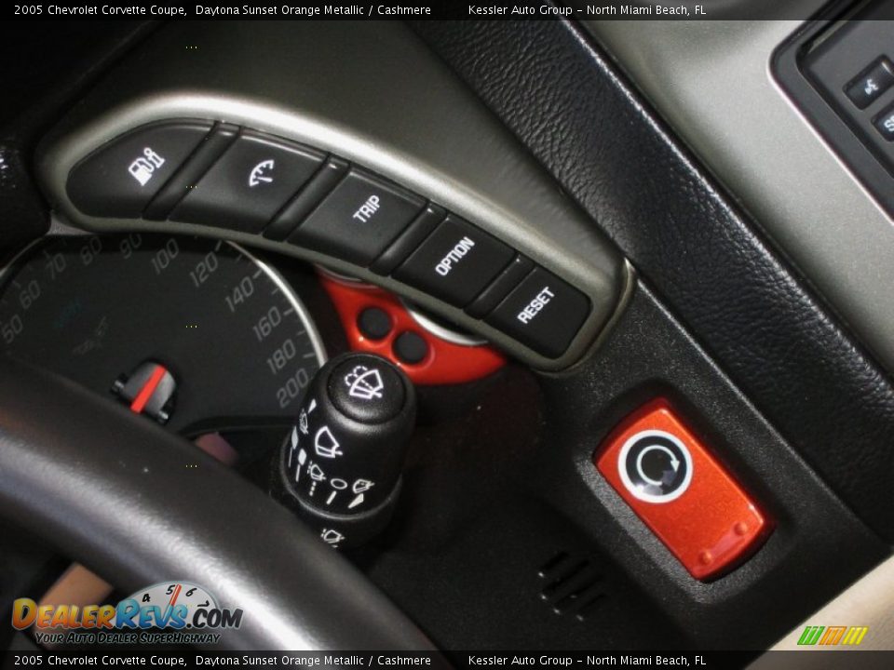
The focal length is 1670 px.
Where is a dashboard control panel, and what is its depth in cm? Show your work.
Position in the image: (326, 220)
Edges: (102, 145), (590, 309)
Size in the image = √((590 − 102)² + (309 − 145)²) = 515 px
Real size ≈ 14.0 cm
Depth = focal length × real size / size in the image = 1670 × 14.0 / 515 = 45.4 cm
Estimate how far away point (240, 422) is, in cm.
52.1
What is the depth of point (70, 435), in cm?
36.2
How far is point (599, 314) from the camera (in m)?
0.475
